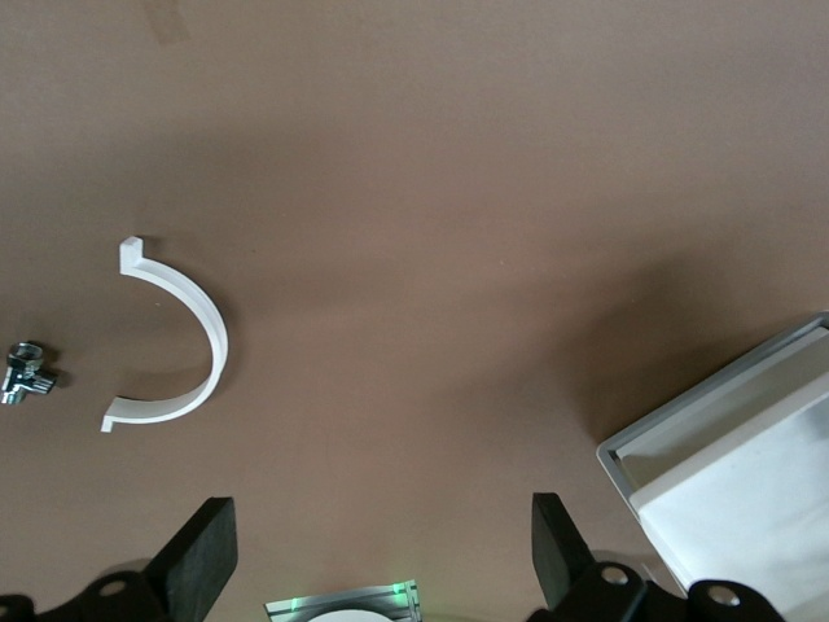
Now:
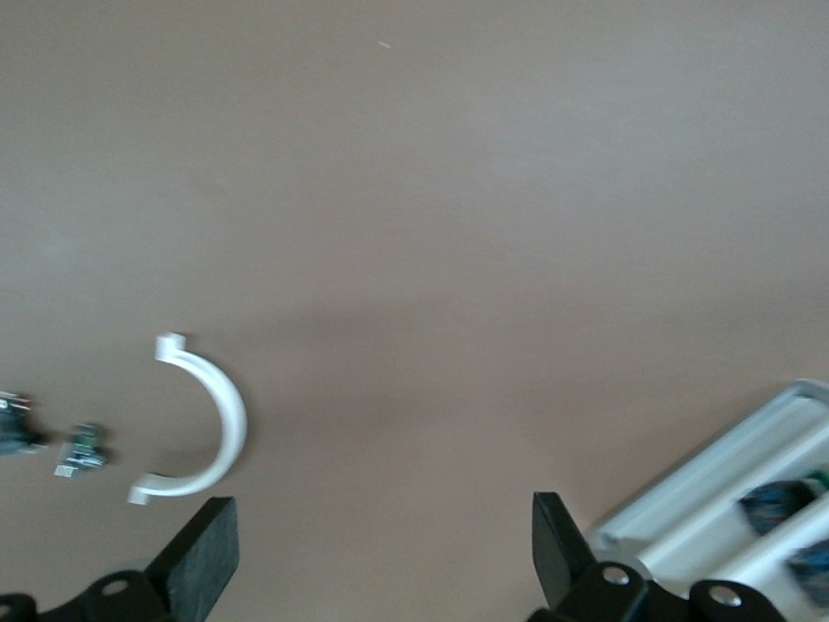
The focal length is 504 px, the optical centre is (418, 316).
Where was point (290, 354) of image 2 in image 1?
[285, 265]
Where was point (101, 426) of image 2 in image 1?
[47, 346]
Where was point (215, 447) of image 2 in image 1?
[196, 368]
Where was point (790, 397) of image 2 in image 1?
[812, 327]
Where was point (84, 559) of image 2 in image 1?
[48, 482]
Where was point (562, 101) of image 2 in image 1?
out of view
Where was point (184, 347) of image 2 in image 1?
[144, 255]
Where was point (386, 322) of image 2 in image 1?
[404, 230]
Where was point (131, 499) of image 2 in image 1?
[99, 427]
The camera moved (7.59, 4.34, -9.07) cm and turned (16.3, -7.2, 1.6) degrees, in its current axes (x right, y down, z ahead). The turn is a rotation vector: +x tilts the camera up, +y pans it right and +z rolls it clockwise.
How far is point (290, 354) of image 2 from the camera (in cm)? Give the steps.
In image 1: (285, 265)
Lens distortion: small
Corrected for the turn = (285, 265) rotated by (-16.3, 7.2, -1.6) degrees = (351, 412)
Disparity in x = 351 − 290 = 61 px
Pixels from centre = 351 − 418 = -67 px
Depth = (focal length × move right − pixels from centre × move ahead) ÷ disparity = (504 × 7.59 − (-67) × (-9.07)) ÷ 61 = (3825.36 − 607.69) ÷ 61 = 3217.67 ÷ 61 = 52.7 cm
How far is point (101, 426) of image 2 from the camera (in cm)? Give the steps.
In image 1: (47, 346)
Lens distortion: small
Corrected for the turn = (47, 346) rotated by (-16.3, 7.2, -1.6) degrees = (122, 497)
Disparity in y = 497 − 426 = 71 px
Pixels from centre = 497 − 316 = 181 px
Depth = (focal length × move down − pixels from centre × move ahead) ÷ disparity = (504 × 4.34 − 181 × (-9.07)) ÷ 71 = (2187.36 − (-1641.67)) ÷ 71 = 3829.03 ÷ 71 = 53.9 cm
